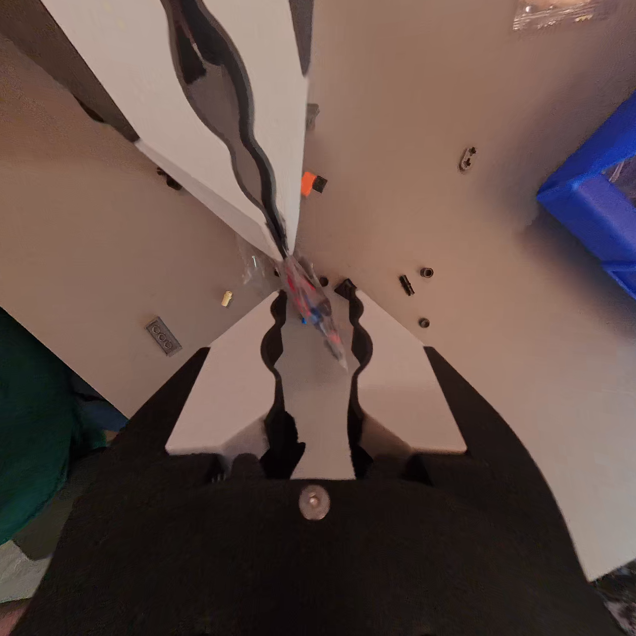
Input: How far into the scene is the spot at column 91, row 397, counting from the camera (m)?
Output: 0.326 meters from the camera.
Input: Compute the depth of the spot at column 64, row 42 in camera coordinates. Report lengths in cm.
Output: Close to 6.6 centimeters.
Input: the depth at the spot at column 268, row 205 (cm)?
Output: The camera is 10.9 centimeters from the spot at column 268, row 205.
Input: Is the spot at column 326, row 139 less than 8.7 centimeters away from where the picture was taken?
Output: No.
